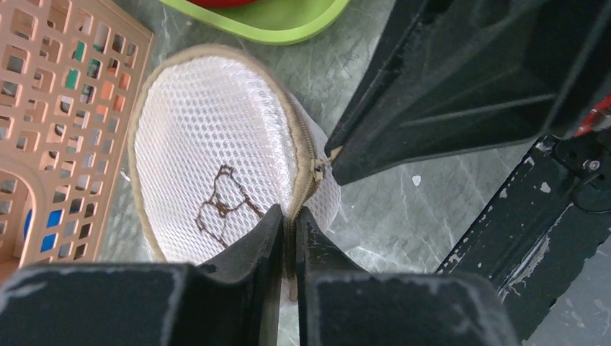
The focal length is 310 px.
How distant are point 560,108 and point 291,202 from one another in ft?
0.33

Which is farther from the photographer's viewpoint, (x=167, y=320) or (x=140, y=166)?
(x=140, y=166)

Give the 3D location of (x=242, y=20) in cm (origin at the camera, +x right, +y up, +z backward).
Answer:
(-6.0, 14.7, -29.6)

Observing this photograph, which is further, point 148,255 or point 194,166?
point 148,255

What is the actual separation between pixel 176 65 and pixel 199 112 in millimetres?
32

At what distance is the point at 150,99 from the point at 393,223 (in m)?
0.24

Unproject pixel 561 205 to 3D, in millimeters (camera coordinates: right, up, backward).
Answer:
(258, -30, -308)

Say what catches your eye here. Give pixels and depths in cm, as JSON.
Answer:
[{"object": "laundry bag", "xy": [209, 130], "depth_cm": 16.7}, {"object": "desk", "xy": [393, 209], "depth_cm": 31.2}]

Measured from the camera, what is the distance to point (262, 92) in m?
0.15

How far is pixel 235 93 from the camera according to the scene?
0.15 meters

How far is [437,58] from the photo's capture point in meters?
0.09

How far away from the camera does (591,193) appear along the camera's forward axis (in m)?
0.30

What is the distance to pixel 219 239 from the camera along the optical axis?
17.6cm

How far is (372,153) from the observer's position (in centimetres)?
12.1

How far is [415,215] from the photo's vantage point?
313mm

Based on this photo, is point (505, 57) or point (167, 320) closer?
point (167, 320)

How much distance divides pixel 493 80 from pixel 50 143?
0.27 meters

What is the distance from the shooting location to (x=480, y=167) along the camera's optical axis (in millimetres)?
309
